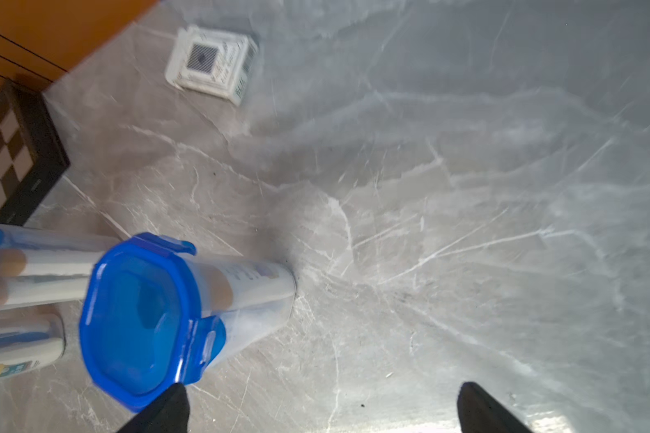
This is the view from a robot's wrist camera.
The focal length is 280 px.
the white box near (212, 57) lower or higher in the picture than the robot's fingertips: higher
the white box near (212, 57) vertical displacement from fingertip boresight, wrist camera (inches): 4.8 up
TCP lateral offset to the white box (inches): 5.1 left
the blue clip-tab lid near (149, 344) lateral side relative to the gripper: left
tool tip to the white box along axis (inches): 12.0
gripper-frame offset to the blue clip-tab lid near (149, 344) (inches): 4.0 left, 1.3 down and 2.1 forward
